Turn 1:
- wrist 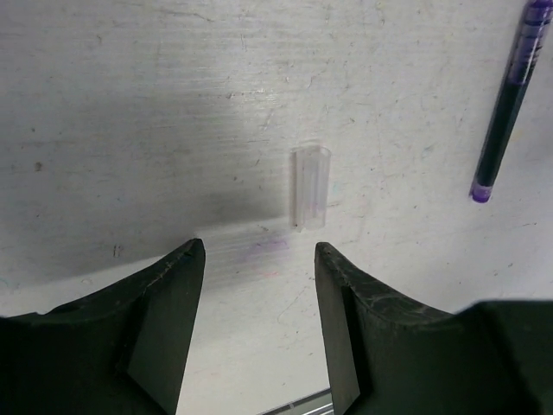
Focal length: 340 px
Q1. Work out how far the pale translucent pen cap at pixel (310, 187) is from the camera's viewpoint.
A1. 16.0 centimetres

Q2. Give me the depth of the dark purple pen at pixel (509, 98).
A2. 17.1 centimetres

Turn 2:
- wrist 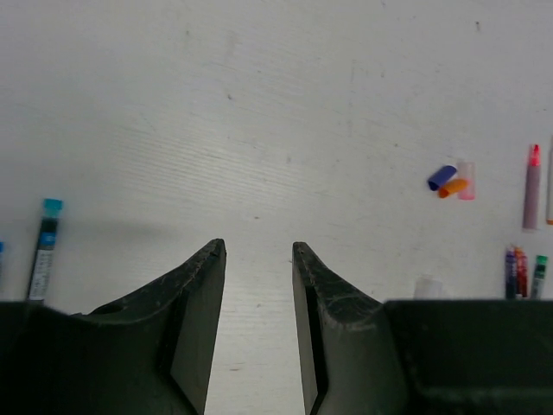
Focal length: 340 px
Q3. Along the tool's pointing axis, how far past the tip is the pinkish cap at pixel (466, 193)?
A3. 15.8 centimetres

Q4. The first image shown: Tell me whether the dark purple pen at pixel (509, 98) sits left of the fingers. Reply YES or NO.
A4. NO

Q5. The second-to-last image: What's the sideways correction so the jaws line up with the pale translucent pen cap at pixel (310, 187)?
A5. Right by 2.4 centimetres

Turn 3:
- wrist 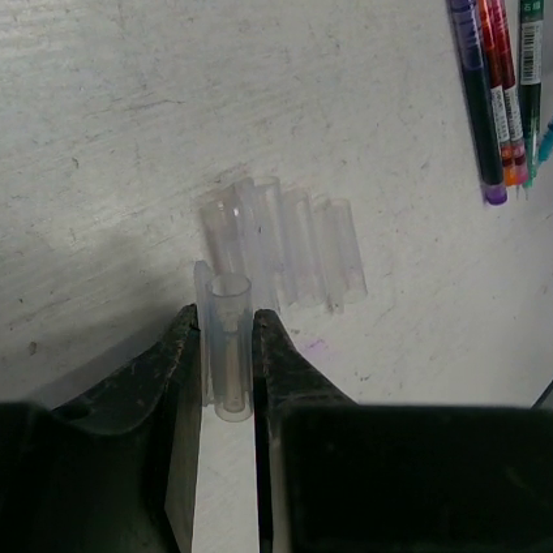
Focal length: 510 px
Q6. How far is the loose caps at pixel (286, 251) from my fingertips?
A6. 3.8 centimetres

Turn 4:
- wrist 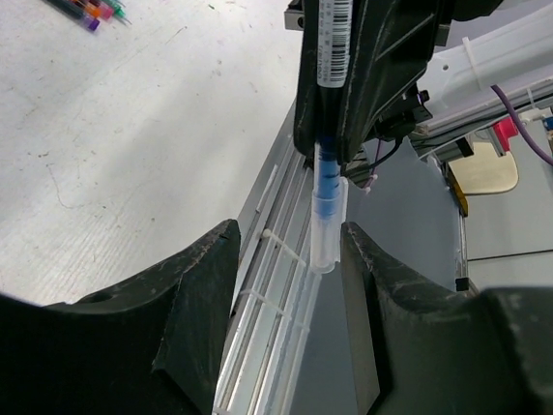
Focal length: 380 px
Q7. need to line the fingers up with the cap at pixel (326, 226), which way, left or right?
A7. Right

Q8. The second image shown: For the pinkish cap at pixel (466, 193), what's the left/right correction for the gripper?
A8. Right by 21.1 centimetres

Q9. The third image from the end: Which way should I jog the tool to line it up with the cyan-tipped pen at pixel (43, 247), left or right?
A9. Left

